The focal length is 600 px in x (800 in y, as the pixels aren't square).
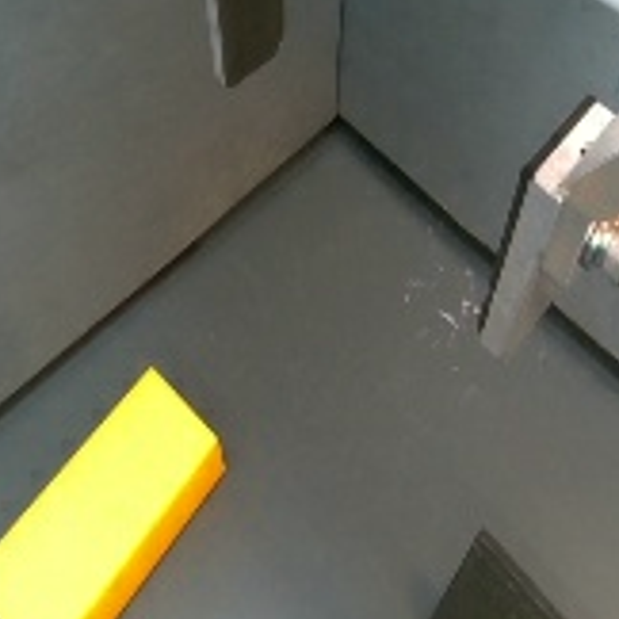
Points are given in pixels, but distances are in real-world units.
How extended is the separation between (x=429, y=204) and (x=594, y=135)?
26.8 centimetres

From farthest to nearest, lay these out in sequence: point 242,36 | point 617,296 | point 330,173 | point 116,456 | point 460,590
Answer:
point 330,173, point 617,296, point 116,456, point 460,590, point 242,36

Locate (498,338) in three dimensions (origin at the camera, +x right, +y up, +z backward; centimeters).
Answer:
(4.3, -0.5, -13.6)

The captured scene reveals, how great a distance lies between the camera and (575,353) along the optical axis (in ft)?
1.08

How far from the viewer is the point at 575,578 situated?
275 mm

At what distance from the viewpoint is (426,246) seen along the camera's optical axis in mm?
366

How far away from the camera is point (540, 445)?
30.5 cm

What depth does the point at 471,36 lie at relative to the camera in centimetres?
35.7

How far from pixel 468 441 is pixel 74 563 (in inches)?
7.49

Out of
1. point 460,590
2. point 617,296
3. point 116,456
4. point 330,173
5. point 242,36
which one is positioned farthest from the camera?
point 330,173

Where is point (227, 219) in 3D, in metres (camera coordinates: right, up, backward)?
(-0.051, 0.043, -0.377)

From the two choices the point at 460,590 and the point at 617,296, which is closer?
the point at 460,590

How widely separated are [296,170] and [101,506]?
0.672 ft

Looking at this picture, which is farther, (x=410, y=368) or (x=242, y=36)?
(x=410, y=368)

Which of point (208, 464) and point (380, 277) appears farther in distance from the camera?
point (380, 277)

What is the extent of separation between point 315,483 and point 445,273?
0.13m

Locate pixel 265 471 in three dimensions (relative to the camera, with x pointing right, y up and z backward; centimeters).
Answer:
(-2.2, -6.1, -30.2)

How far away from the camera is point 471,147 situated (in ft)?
1.17

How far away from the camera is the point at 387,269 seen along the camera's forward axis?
35.8 cm

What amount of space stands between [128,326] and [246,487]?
103mm

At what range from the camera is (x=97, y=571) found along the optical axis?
253mm

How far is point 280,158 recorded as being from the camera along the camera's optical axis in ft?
1.27

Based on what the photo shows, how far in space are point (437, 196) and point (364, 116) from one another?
6.7 centimetres
